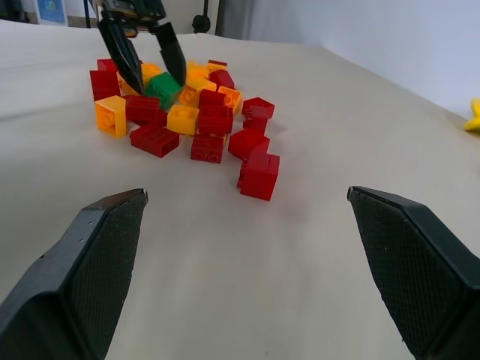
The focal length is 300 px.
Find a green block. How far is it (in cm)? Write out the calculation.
Position in the image: (162, 86)
Endpoints: (151, 78), (176, 100)
Span in pixels = √((176 - 151)² + (100 - 78)²) = 33 px
Physical span ≈ 3.6 cm
Distance = focal length × physical span / span in pixels = 300 × 3.6 / 33 = 32.7 cm
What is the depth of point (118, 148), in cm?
28.4
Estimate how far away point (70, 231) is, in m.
0.070
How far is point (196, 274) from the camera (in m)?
0.186
